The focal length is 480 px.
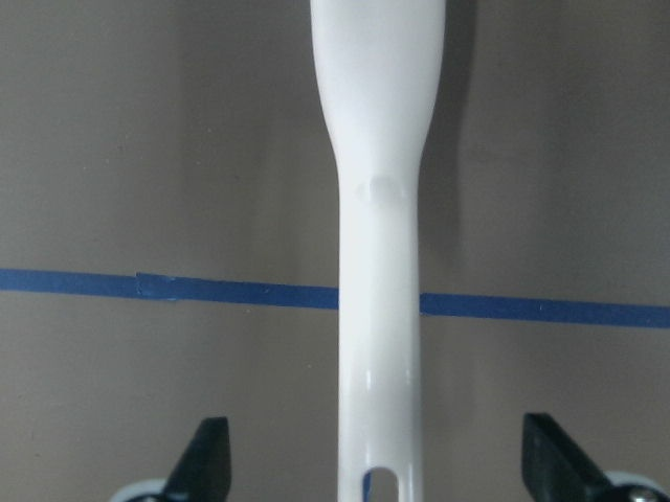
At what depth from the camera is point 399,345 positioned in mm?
143

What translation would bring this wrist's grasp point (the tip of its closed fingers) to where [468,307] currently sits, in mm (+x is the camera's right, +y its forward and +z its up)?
(43, 47, 34)

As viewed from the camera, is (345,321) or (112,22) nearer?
(345,321)

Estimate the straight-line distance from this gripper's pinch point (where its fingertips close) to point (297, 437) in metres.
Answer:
0.07

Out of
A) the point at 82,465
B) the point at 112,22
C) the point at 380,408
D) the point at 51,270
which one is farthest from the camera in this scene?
the point at 82,465

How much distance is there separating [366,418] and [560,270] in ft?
0.36

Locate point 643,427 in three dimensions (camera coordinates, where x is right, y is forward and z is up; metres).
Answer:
(0.137, 0.218, -0.081)

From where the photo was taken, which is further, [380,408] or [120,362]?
[120,362]

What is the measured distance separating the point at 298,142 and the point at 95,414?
155mm

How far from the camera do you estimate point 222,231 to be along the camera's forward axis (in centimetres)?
20.1

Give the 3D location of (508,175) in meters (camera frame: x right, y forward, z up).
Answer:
(0.067, 0.194, 0.029)

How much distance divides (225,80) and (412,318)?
117mm

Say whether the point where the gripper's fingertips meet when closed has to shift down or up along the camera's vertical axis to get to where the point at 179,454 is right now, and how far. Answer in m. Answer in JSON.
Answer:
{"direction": "down", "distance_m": 0.036}

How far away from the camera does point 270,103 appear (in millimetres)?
189

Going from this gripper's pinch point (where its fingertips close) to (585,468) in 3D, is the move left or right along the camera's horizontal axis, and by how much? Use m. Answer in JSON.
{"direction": "right", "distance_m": 0.047}

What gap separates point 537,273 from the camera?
0.20 m

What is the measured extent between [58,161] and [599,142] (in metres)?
0.22

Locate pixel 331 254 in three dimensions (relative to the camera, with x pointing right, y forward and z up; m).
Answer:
(-0.004, 0.202, -0.003)

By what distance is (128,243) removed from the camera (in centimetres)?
20.3

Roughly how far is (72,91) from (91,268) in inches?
2.84

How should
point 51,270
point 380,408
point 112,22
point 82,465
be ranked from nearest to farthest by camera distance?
point 380,408 → point 112,22 → point 51,270 → point 82,465

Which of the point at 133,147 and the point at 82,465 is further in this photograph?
the point at 82,465

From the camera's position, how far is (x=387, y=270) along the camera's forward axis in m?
0.14

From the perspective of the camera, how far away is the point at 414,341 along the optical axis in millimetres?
146

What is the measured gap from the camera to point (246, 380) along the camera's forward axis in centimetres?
21.5

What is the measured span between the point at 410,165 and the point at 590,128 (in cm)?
9.4

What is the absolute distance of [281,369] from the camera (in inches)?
8.41
